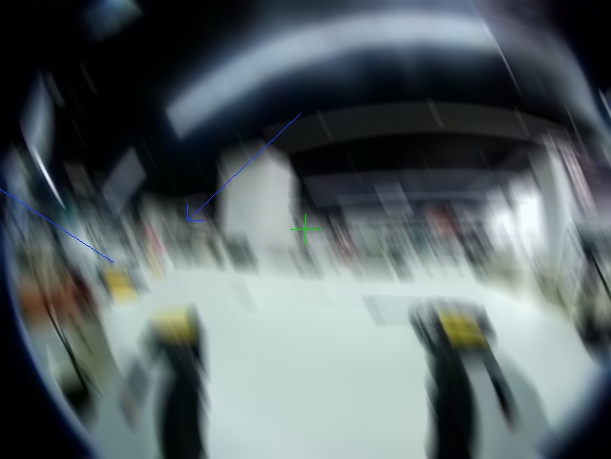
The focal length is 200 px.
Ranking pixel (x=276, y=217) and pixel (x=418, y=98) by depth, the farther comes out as pixel (x=276, y=217).
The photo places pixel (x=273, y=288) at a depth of 0.7 meters.
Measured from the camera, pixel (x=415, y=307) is 0.4 meters away.
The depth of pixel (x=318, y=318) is 0.4 meters.
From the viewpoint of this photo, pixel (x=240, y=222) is 3.4 meters away.
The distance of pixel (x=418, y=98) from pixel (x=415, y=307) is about 2.7 meters.
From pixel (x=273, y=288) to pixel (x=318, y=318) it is 0.3 meters.
